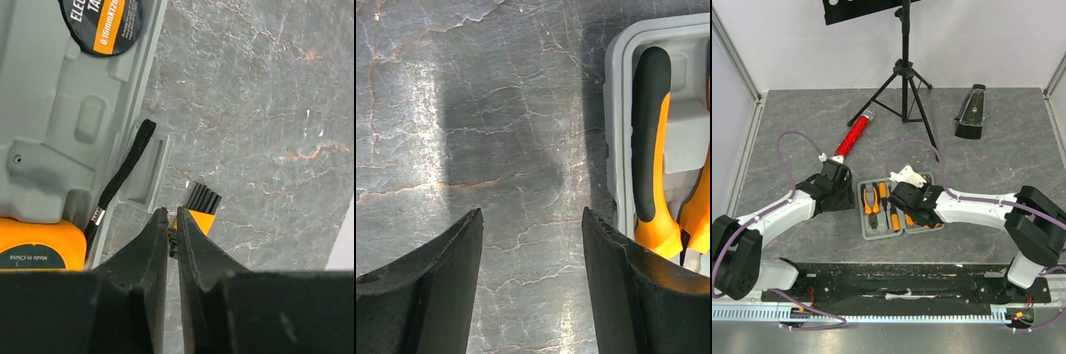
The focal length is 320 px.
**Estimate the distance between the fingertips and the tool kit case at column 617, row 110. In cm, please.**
6.2

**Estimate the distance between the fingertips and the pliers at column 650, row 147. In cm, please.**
6.3

